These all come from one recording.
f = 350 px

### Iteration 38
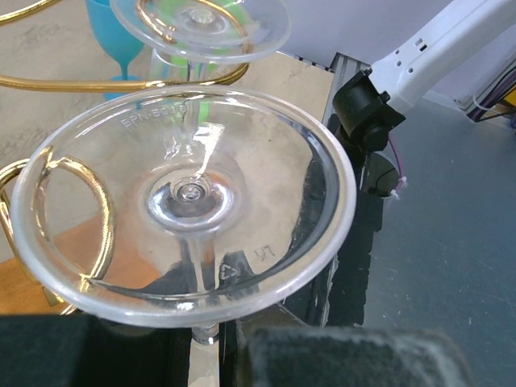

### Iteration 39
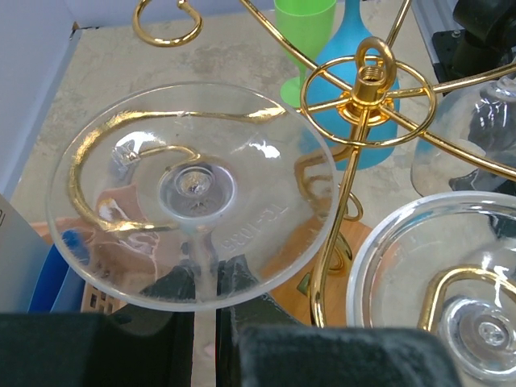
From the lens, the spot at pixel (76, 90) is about 66 centimetres away.
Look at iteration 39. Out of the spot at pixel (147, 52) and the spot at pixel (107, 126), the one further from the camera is the spot at pixel (147, 52).
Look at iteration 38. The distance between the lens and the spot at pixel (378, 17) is 67 centimetres.
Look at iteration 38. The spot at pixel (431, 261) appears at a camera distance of 51 centimetres.
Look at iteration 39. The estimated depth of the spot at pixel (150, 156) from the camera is 8 centimetres.
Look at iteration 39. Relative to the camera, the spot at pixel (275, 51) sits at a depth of 67 centimetres.
